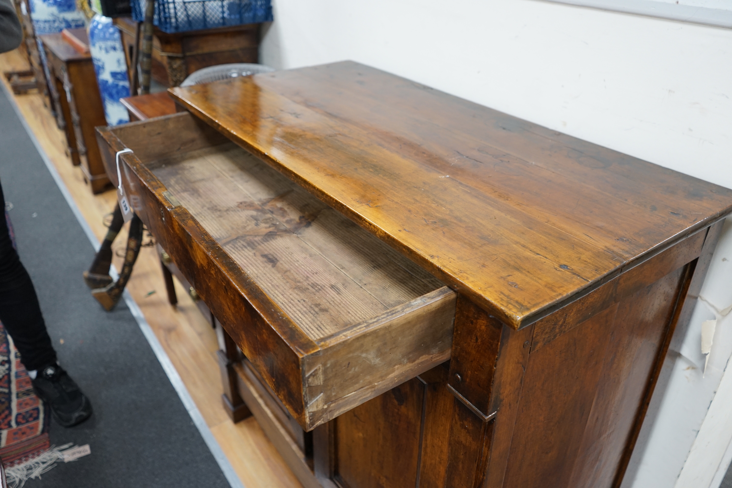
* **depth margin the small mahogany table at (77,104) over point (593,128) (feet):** 5
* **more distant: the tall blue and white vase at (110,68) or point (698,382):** tall blue and white vase at (110,68)
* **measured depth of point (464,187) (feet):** 6
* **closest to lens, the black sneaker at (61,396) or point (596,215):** point (596,215)
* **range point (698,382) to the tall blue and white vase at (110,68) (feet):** 9
